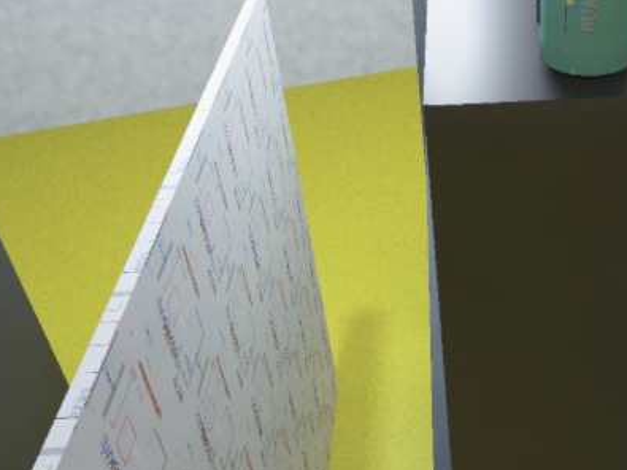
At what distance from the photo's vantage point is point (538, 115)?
19.87 inches

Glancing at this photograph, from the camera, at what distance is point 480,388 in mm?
668

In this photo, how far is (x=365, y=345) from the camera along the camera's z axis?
8.020 feet

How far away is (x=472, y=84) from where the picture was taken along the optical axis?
1.730 feet

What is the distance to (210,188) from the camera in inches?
48.03

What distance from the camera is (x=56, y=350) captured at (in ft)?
8.711
